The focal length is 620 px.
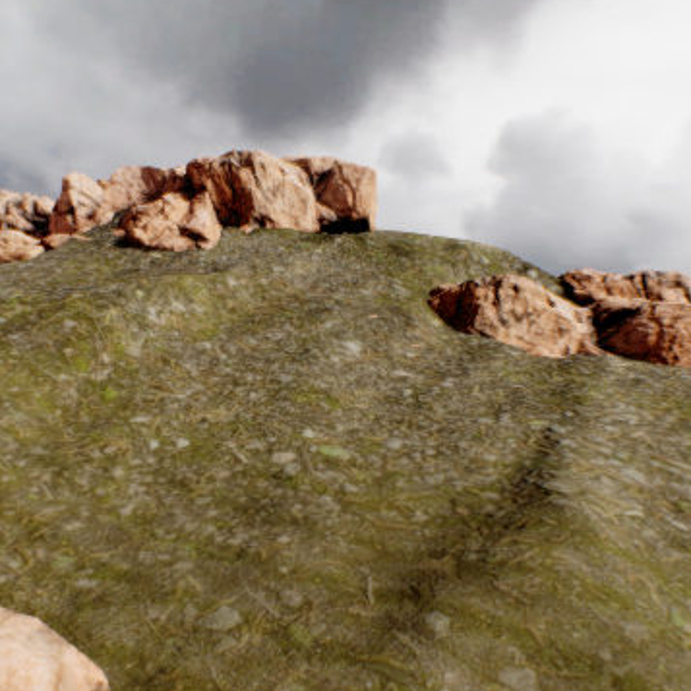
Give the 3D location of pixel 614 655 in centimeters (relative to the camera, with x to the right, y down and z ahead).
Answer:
(748, 878, 1777)

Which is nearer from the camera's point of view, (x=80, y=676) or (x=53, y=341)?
(x=80, y=676)

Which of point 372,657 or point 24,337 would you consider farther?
point 24,337

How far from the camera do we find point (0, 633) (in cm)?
1486

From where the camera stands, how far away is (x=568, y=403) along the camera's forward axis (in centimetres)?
4000

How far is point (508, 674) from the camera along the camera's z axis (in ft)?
55.1

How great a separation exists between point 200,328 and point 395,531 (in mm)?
27891

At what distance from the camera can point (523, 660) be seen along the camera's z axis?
679 inches

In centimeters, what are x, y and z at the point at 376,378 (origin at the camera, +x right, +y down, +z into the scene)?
(197, 248, 4422)

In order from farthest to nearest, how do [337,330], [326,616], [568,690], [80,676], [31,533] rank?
1. [337,330]
2. [31,533]
3. [326,616]
4. [568,690]
5. [80,676]

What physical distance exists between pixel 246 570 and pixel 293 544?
2382 millimetres

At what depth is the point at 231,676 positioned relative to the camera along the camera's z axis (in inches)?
631

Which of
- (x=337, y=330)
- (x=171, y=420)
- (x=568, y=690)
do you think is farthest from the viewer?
(x=337, y=330)

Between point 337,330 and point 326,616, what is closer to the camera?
point 326,616

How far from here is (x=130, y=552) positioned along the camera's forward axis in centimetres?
2262

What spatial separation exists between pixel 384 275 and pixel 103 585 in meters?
54.1

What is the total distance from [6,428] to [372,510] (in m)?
18.8

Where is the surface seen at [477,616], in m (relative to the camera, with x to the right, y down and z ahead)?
(3.92, 8.29, 18.81)

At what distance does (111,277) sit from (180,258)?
908cm

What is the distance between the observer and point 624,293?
74960mm

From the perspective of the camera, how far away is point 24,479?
26.4 m

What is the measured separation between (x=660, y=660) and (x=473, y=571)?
5.85m

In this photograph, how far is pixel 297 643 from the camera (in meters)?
17.5
